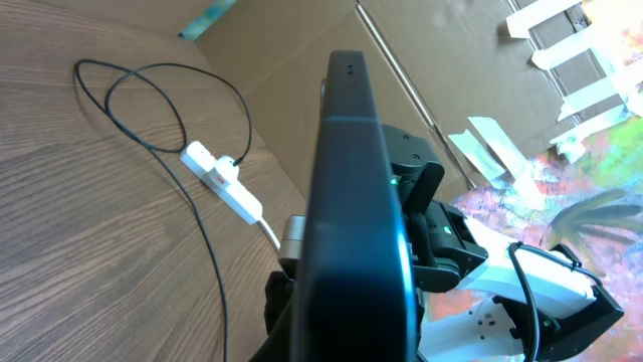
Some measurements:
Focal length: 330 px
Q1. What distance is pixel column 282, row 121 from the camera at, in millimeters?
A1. 981

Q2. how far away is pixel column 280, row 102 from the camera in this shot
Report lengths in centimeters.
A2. 96.4

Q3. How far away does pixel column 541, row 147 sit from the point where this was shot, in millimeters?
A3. 872

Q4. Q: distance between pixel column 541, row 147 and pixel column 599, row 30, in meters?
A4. 0.296

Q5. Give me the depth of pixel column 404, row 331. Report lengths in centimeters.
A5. 4.6

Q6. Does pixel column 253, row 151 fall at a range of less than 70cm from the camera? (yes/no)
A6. no

